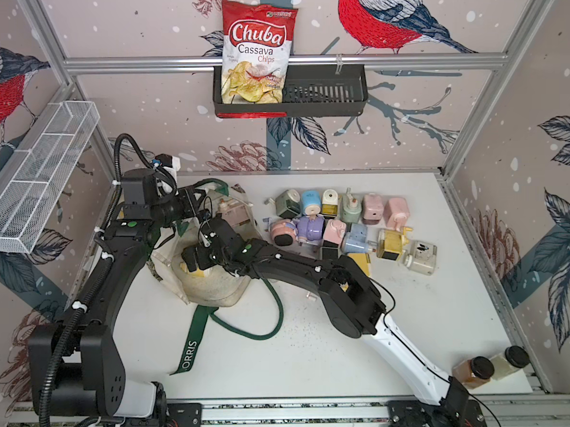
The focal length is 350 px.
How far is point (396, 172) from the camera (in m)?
1.263
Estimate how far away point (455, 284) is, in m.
0.961
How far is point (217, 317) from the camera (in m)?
0.867
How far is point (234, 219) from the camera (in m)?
1.024
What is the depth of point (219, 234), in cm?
77.7
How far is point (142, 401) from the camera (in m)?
0.614
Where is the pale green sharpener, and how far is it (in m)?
(351, 213), 1.047 m
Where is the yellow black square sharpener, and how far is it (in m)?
(389, 243), 0.992 m
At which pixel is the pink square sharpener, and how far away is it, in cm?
(397, 210), 103.5 cm
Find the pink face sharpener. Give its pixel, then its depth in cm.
(283, 231), 100.1 cm
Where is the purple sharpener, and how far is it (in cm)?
(313, 229), 101.0 cm
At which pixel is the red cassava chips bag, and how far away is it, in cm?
(255, 61), 86.3 cm
